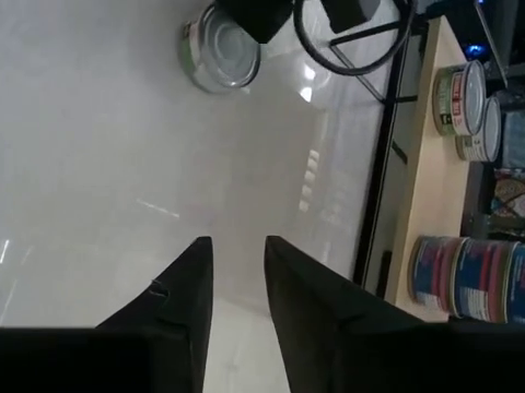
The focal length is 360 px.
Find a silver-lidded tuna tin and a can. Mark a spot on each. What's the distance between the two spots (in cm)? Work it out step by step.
Silver-lidded tuna tin: pixel (478, 146), depth ≈ 46.4 cm
Can: pixel (461, 81), depth ≈ 39.1 cm
Offset across the image ≈ 9.7 cm
Depth offset = 46.4 - 39.1 = 7.3 cm
Distance = sqrt(offset across the image^2 + depth offset^2) = sqrt(9.7^2 + 7.3^2) = 12.1 cm
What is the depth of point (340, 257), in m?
0.589
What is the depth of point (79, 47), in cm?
29.0
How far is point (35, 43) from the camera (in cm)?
26.8
